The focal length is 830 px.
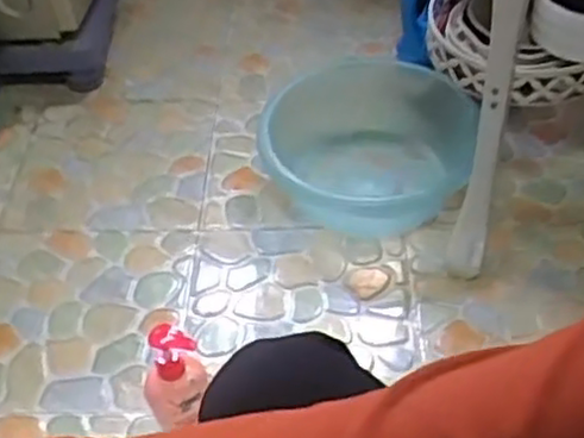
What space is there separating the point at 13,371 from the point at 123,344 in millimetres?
139

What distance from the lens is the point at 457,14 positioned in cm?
112.7

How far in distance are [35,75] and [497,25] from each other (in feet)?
2.785

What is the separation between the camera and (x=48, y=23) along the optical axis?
1.421 m

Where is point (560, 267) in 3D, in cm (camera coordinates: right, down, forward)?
(37.6, 6.7, 115.3)

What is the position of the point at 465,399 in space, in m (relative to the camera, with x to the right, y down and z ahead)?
(0.052, 0.054, 0.248)

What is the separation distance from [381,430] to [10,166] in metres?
1.222

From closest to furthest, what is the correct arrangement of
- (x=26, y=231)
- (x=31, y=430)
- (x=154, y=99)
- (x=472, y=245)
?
(x=31, y=430)
(x=472, y=245)
(x=26, y=231)
(x=154, y=99)

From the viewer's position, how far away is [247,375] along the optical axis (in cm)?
53.6

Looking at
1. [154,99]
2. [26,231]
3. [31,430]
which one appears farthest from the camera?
[154,99]

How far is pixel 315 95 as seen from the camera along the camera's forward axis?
1352mm

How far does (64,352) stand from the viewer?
1098mm

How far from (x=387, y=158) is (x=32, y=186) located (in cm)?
56.8

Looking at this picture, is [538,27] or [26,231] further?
[26,231]

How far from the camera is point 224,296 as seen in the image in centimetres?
115.3

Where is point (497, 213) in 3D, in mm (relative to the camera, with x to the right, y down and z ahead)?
(310, -8, 1243)

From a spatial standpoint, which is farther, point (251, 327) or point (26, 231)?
point (26, 231)

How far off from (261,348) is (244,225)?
73.8 centimetres

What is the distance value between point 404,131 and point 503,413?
115.3cm

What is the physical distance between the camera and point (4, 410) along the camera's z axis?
1037 mm

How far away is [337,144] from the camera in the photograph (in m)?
1.352

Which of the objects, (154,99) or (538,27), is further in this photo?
(154,99)

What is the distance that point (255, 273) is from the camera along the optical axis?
1.191 m
